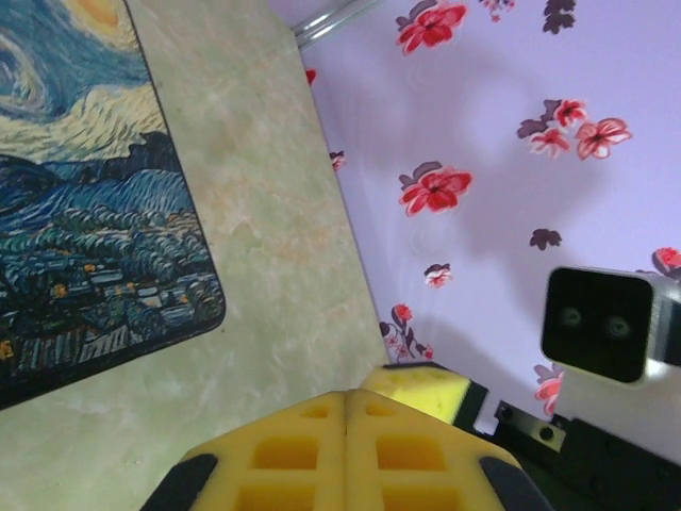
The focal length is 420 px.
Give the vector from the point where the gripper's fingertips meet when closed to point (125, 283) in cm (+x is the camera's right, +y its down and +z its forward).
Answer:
(-7.9, -2.0, 5.5)

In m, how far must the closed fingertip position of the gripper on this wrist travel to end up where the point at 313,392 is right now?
0.324

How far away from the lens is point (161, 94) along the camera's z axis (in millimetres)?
343

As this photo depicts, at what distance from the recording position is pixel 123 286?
0.489 feet

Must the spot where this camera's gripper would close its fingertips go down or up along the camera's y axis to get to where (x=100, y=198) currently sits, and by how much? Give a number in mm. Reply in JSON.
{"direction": "up", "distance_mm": 51}

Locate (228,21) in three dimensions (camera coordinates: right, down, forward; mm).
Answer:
(-137, -285, 506)

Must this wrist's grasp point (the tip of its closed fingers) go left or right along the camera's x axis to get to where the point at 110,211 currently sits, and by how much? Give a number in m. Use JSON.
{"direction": "left", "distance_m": 0.086}

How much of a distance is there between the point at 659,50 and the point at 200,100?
2.004ft

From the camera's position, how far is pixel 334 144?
75.4cm

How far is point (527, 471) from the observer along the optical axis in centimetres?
17.3

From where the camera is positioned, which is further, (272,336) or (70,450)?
(272,336)

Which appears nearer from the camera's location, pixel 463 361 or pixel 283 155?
pixel 283 155

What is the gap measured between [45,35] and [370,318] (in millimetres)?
507

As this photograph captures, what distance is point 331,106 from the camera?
0.761 meters

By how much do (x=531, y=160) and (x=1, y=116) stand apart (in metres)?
0.641

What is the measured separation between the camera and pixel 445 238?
0.669 metres

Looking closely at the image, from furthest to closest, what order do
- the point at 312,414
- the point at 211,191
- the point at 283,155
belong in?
the point at 283,155 > the point at 211,191 > the point at 312,414

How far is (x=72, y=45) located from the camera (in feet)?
0.537

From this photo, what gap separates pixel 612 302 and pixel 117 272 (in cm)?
18.3

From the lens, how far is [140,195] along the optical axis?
17.0 cm

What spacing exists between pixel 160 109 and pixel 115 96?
2.7 cm

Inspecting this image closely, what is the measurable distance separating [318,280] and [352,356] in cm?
10.1

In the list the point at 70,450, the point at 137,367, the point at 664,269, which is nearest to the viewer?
the point at 70,450

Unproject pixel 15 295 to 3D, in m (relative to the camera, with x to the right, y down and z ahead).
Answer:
(-0.091, 0.011, 0.116)

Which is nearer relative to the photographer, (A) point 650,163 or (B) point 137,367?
(B) point 137,367

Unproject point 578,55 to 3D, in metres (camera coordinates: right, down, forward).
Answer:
(0.349, -0.292, 0.607)

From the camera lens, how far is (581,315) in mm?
165
